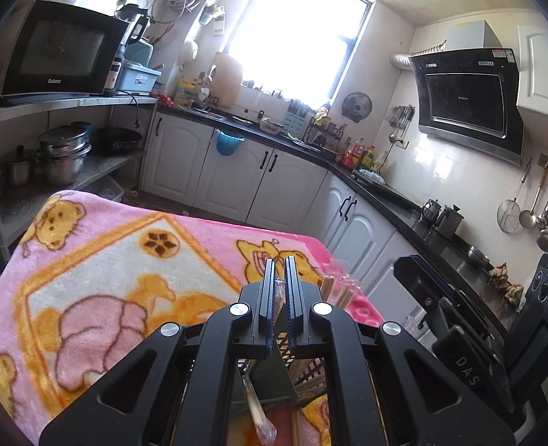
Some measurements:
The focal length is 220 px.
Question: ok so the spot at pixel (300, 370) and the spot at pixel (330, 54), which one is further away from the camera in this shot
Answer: The spot at pixel (330, 54).

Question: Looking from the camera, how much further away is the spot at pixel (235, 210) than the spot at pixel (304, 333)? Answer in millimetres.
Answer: 1510 mm.

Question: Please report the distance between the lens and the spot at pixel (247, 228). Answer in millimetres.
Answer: 617 mm.

